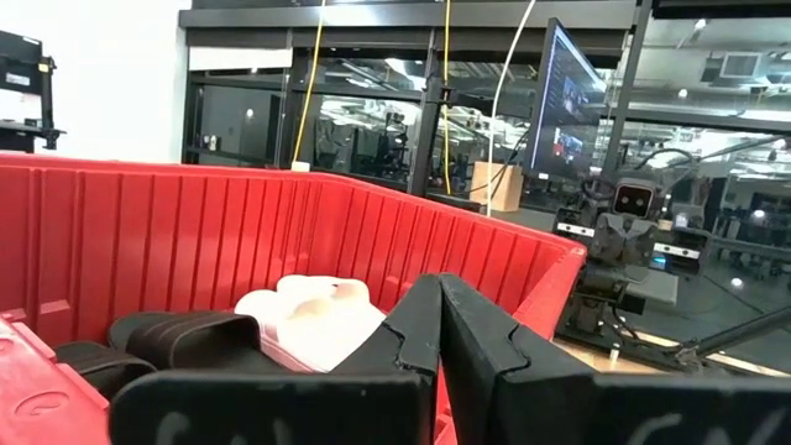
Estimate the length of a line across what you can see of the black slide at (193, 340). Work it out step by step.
Real size: about 14.8 cm
Opposite edges: (109, 337), (258, 343)
Size in pixels = sqrt((258 - 109)^2 + (343 - 337)^2) = 149 px
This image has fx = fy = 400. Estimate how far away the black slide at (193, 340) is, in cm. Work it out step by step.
Depth = focal length * real size / size in pixels = 400 * 14.8 / 149 = 39.7 cm
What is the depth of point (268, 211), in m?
0.601
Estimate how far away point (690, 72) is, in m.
3.147
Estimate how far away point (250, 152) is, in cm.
495.2
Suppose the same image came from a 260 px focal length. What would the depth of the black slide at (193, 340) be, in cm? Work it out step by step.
Depth = focal length * real size / size in pixels = 260 * 14.8 / 149 = 25.8 cm
